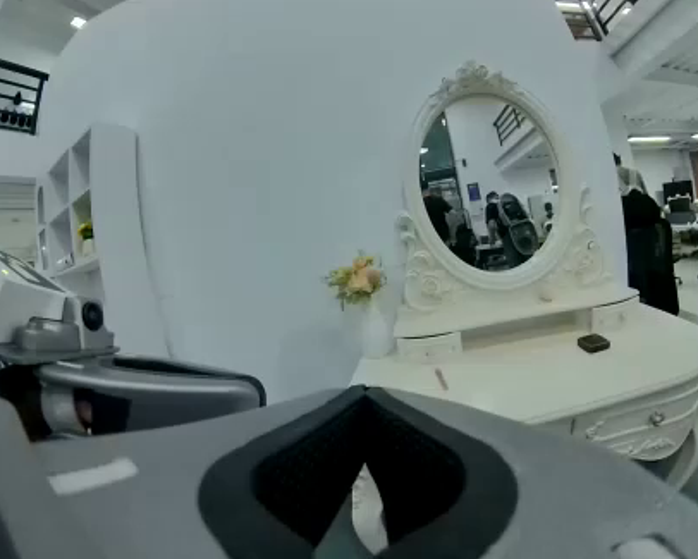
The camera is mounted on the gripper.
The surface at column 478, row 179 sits 0.710 m from the camera.
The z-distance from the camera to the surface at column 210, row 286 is 1.015 m.
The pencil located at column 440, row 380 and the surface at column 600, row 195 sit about 0.761 m from each other.
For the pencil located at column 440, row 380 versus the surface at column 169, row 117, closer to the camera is the pencil located at column 440, row 380.
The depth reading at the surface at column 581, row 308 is 0.554 m.
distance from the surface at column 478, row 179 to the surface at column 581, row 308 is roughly 0.483 m
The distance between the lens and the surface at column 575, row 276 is 0.645 m.
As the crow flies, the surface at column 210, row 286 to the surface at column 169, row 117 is 0.817 m.
